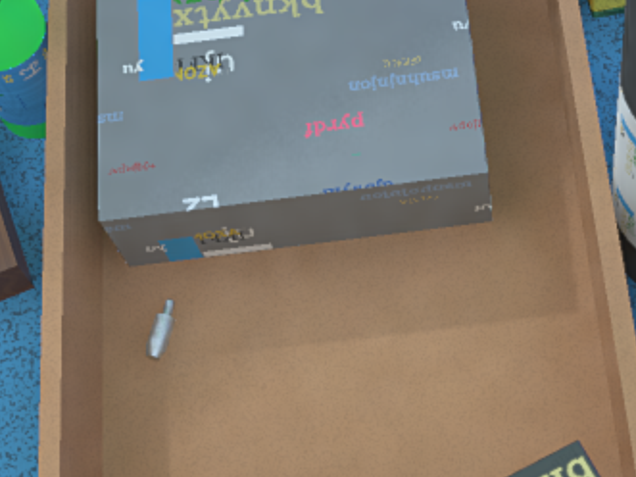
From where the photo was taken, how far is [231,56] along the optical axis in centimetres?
80.9

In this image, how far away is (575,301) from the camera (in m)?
0.776

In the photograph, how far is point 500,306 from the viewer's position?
78.2 cm

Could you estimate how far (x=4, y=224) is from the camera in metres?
0.827

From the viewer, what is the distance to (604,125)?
2.720 ft

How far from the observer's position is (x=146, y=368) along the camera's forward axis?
2.618ft

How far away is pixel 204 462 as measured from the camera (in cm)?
76.6

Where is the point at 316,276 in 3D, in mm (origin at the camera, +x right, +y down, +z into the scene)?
(-1, 21, 809)

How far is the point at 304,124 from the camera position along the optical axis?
783 mm

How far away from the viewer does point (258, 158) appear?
0.778 m
